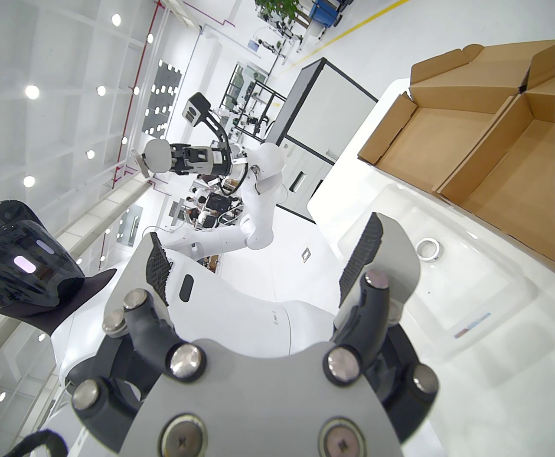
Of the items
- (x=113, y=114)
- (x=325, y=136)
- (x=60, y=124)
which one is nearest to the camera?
(x=325, y=136)

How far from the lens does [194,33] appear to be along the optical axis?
4.744 meters

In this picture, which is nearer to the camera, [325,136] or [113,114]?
[325,136]

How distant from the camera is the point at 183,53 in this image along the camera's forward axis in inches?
191.57

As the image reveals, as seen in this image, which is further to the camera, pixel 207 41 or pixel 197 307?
pixel 207 41

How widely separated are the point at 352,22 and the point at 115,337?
5.062 m

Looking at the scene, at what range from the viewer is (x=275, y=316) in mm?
514

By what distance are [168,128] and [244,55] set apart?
2.702 meters

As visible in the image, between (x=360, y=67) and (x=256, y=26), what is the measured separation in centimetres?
375.9

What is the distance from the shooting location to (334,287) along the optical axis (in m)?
1.896

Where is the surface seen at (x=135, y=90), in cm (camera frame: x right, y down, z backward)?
(-304.2, -316.4, -477.1)

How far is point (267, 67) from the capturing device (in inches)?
202.65

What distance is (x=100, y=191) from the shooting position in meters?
5.211

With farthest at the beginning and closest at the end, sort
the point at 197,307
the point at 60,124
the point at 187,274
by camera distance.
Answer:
the point at 60,124
the point at 187,274
the point at 197,307

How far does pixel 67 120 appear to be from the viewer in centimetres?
351.8

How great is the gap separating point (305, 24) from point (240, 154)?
591.0cm

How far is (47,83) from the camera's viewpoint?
287.5 cm

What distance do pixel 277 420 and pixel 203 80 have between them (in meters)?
6.447

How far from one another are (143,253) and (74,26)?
16.277ft

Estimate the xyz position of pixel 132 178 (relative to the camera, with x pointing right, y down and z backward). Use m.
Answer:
(-3.753, -1.259, -5.840)

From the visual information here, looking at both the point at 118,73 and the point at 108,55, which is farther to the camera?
the point at 118,73

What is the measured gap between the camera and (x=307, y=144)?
1.023 metres

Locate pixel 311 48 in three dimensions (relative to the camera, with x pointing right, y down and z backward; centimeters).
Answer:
(108.7, -407.0, -459.0)
